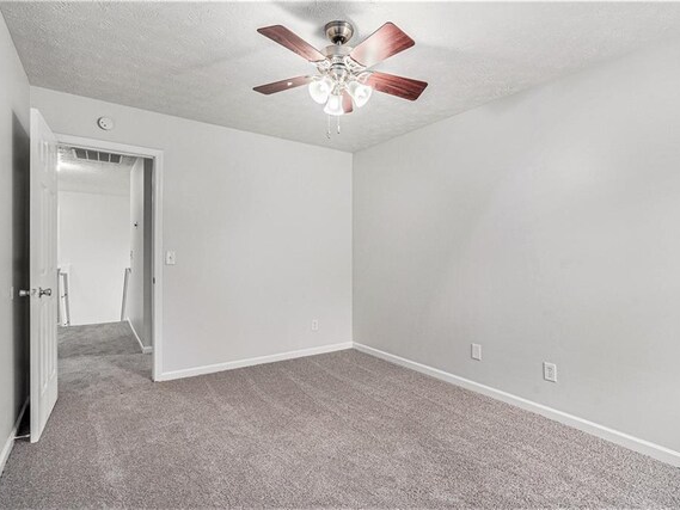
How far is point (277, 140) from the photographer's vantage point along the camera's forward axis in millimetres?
4061

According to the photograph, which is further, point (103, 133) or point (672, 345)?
point (103, 133)

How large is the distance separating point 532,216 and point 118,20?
109 inches

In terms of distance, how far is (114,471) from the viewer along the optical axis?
2056mm

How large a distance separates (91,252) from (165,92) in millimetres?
5721

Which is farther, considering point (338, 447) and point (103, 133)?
point (103, 133)

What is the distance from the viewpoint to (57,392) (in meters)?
3.15

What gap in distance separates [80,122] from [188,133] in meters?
0.80

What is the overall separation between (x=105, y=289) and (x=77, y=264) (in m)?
0.66

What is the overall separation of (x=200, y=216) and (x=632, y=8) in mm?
3351

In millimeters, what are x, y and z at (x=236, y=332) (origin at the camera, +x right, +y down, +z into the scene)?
(-1010, 757, 3833)

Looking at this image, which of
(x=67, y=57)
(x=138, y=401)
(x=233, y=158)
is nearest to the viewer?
(x=67, y=57)

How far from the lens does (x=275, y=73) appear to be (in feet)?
8.49

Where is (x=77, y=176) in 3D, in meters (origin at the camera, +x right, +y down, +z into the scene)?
(-3.99, -1.20, 6.04)

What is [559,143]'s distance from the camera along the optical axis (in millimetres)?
2573

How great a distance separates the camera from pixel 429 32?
2.09 metres

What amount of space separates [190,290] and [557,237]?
3.04 meters

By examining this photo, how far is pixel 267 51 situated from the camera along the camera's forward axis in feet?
7.59

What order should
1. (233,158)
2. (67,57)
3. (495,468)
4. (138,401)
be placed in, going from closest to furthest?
(495,468)
(67,57)
(138,401)
(233,158)

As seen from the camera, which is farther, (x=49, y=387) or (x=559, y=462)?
(x=49, y=387)

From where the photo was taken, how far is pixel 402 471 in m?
2.03

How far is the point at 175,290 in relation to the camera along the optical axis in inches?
139

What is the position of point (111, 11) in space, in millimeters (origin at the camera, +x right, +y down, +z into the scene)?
(-1126, -1205, 1959)
